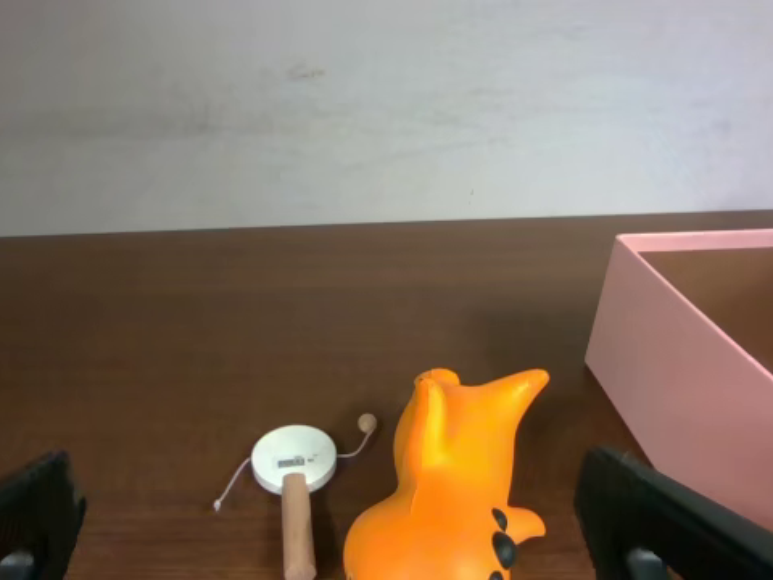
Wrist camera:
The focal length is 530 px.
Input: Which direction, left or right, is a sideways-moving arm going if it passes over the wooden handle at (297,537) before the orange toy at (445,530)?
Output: right
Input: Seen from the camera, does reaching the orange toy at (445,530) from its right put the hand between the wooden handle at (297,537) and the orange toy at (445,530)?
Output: no
